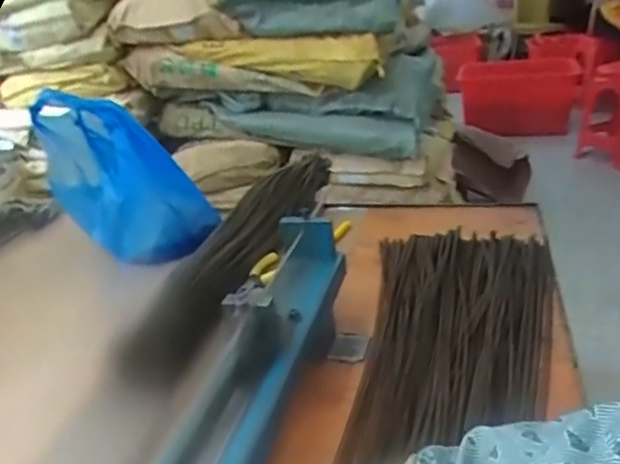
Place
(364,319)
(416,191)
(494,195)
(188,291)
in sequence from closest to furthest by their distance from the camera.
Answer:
1. (364,319)
2. (188,291)
3. (416,191)
4. (494,195)

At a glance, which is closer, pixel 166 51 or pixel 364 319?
pixel 364 319

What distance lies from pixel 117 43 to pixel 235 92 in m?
0.371

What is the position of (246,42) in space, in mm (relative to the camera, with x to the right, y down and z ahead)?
(-174, -516, 1556)

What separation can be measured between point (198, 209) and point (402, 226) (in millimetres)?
383

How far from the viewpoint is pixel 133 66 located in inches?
65.25

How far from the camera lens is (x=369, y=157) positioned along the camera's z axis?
5.531 ft

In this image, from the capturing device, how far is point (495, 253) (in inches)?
32.89

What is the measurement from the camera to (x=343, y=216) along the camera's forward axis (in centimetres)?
111.6

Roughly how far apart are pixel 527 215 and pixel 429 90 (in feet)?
2.653

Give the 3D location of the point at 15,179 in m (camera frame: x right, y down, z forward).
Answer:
(-0.997, -0.177, 1.944)

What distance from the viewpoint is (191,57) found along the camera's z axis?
1.683 metres

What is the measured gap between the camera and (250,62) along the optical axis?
1.604m

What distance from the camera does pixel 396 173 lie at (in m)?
1.670

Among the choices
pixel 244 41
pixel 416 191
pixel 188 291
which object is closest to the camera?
pixel 188 291

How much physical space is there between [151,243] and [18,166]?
1.226 meters

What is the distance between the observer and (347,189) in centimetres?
170.0

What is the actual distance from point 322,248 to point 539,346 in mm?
296

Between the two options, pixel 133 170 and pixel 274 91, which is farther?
pixel 274 91

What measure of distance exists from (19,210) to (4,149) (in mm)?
815

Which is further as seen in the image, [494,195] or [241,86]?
[494,195]

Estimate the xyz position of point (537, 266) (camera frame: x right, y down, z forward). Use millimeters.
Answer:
(334, 51, 843)

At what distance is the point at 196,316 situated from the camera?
922 millimetres
